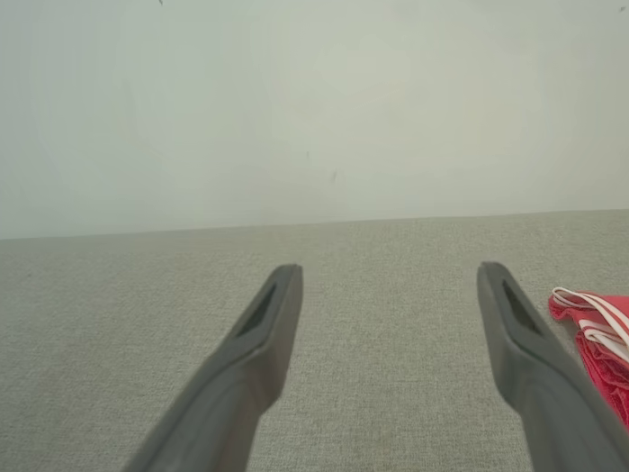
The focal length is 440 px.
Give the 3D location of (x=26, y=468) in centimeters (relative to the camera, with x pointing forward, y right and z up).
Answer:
(26.8, -15.5, -12.7)

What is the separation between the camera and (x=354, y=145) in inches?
23.36

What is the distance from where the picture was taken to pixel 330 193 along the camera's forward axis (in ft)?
2.076

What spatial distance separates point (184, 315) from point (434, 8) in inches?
16.69

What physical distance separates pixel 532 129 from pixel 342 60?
0.846 ft

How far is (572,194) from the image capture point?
1.817 ft

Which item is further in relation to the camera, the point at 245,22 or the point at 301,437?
the point at 245,22

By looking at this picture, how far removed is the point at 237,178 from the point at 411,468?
19.69 inches

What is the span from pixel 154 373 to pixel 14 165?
0.559 meters

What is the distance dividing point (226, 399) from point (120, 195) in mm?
687

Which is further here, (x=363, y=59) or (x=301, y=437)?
(x=363, y=59)

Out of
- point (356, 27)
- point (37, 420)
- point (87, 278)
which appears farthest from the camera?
point (356, 27)

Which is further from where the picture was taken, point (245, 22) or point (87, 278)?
point (245, 22)

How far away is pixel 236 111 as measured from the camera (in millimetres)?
607

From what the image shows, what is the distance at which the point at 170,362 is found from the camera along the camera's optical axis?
0.315 meters

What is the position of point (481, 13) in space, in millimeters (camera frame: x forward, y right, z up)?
(484, 193, 261)

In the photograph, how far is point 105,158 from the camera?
68.1 cm

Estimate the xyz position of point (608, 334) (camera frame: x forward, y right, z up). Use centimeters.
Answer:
(23.4, 17.3, -5.9)

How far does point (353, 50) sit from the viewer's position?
1.765 feet

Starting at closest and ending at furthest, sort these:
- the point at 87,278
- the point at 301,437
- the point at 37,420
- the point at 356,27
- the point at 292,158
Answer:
1. the point at 301,437
2. the point at 37,420
3. the point at 87,278
4. the point at 356,27
5. the point at 292,158

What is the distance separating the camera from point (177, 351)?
0.324 m

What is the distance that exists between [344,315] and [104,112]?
19.45 inches

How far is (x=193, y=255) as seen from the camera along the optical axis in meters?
0.455
